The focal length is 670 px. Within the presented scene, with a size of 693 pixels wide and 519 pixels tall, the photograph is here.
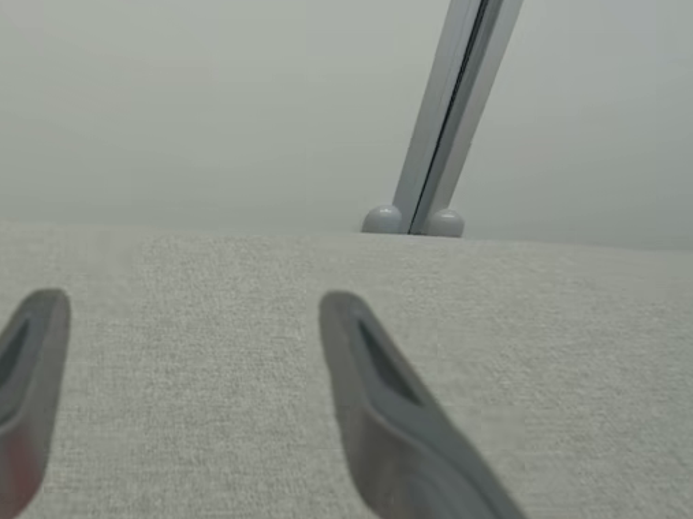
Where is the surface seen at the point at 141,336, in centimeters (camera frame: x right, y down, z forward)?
(-8.8, 3.4, 27.7)

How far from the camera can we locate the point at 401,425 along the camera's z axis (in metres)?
0.08

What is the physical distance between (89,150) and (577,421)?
50.5 cm

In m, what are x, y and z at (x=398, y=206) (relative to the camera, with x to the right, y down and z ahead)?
(0.053, -0.056, 0.736)

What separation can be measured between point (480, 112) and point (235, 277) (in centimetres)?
43.9

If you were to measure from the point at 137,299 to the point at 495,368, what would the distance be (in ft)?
0.54

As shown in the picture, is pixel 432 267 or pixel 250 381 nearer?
pixel 250 381

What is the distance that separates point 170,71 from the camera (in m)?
0.60

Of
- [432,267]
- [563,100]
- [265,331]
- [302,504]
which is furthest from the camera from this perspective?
[563,100]

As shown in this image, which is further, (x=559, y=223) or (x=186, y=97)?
(x=559, y=223)

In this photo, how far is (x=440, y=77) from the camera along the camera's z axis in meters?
0.67

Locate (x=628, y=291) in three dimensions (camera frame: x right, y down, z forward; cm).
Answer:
(15.2, 1.8, 40.0)

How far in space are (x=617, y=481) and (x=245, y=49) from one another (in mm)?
480

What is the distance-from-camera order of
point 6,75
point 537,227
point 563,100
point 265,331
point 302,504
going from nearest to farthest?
point 302,504
point 265,331
point 6,75
point 563,100
point 537,227

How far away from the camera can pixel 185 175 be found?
2.157 ft

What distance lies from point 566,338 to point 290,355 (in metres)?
0.14

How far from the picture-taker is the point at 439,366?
0.30 m

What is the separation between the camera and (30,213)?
2.080 feet

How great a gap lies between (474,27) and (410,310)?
417 mm

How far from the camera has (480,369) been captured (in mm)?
304

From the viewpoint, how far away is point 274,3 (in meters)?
0.59

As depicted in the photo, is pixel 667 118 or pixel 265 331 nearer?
pixel 265 331

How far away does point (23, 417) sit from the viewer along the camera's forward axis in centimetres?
7.4
